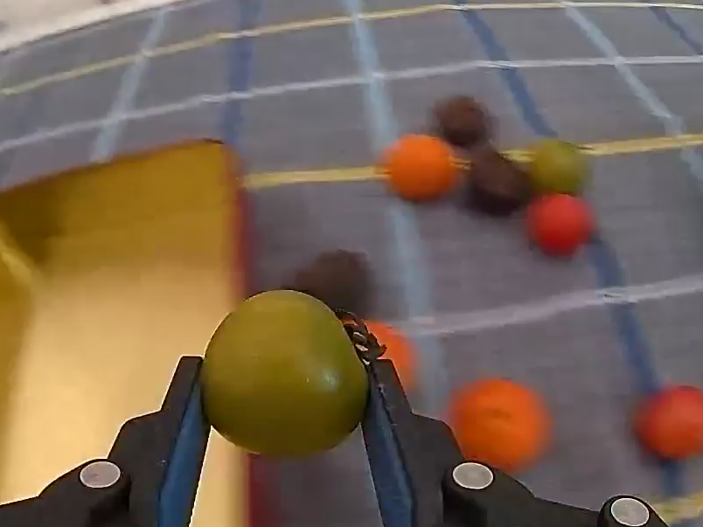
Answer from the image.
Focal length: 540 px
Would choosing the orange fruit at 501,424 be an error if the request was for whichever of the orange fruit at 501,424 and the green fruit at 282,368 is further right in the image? no
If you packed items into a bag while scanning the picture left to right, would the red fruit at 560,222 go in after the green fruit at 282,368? yes
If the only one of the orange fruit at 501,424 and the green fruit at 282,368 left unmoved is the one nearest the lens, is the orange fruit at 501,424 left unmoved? no
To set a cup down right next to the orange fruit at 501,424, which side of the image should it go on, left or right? right
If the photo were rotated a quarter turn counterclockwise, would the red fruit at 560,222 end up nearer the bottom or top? top
